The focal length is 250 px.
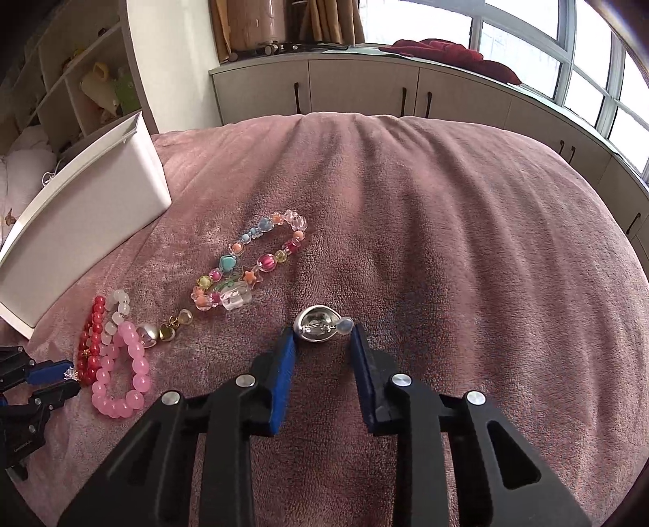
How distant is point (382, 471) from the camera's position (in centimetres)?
7.8

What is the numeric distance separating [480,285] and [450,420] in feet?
0.303

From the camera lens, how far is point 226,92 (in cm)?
68.8

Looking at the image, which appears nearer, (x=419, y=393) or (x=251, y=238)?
(x=419, y=393)

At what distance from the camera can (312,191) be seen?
0.197 metres

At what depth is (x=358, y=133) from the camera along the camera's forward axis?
0.270 metres

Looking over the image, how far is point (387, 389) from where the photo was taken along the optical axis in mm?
74

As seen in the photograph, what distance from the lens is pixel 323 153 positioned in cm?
23.6

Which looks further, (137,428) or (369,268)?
(369,268)

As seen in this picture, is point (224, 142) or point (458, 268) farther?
point (224, 142)

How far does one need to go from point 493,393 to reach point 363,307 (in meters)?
0.084

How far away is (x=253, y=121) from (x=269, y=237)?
0.932 feet

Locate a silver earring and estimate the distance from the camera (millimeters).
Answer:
(319, 329), 120 millimeters

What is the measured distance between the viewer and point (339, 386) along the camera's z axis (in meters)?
0.107

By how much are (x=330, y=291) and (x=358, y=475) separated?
0.097 m

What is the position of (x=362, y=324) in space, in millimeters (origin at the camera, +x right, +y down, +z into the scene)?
(19, 28, 124)

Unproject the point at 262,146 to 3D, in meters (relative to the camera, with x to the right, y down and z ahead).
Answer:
(-0.074, -0.148, 0.269)

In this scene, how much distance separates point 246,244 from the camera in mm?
173

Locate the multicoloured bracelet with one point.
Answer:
[247, 264]
